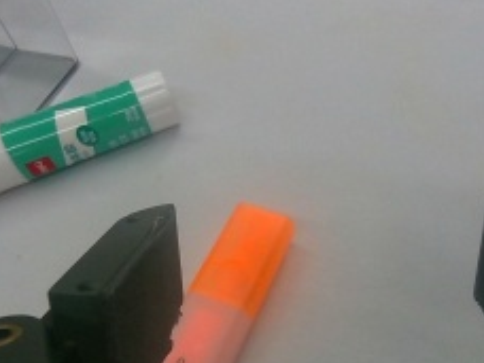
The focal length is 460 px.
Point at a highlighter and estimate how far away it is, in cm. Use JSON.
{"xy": [209, 334], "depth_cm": 14.4}
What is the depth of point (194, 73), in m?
0.240
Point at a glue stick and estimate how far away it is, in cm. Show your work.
Pixel: (54, 134)
Endpoints: (47, 108), (68, 166)
Apparent size = √((68 − 47)² + (166 − 108)²) = 62 px
Physical size ≈ 2.5 cm
Depth = focal length × physical size / apparent size = 460 × 2.5 / 62 = 18.5 cm
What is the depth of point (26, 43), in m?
0.238
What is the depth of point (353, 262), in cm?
17.4
